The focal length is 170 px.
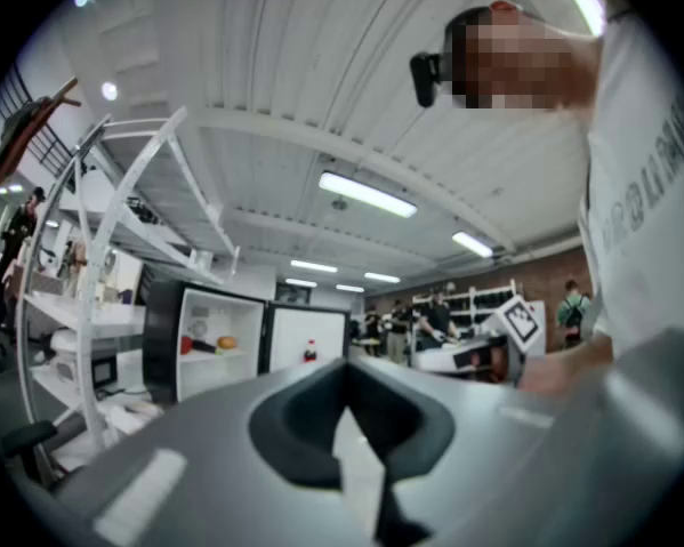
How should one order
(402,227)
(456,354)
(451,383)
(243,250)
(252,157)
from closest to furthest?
1. (451,383)
2. (456,354)
3. (252,157)
4. (402,227)
5. (243,250)

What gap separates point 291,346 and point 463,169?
2504 millimetres

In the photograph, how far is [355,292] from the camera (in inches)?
215.45

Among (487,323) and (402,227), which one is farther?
(402,227)

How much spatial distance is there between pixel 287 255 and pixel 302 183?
2845 millimetres

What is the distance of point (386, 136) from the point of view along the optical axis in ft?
4.722

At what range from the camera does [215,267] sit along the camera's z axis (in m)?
4.835

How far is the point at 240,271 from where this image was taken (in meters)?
5.115

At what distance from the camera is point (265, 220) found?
3059 mm

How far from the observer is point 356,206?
104.54 inches

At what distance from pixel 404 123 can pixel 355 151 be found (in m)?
0.552

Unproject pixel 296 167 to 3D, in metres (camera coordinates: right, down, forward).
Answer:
(-0.581, -1.346, 1.938)

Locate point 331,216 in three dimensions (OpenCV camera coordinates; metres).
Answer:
(-0.156, -0.863, 2.511)

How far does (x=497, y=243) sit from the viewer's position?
3099 millimetres

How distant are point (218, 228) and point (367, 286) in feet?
14.854

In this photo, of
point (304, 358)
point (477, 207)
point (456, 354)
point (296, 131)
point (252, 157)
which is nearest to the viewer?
point (456, 354)

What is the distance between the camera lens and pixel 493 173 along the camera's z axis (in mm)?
1528

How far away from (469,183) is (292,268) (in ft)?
15.020

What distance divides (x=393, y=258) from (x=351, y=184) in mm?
3047

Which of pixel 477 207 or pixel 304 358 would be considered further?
pixel 477 207

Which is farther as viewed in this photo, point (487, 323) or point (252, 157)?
point (252, 157)

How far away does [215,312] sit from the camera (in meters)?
0.716

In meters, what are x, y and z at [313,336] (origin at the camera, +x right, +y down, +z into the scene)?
(-0.137, 0.301, 0.788)
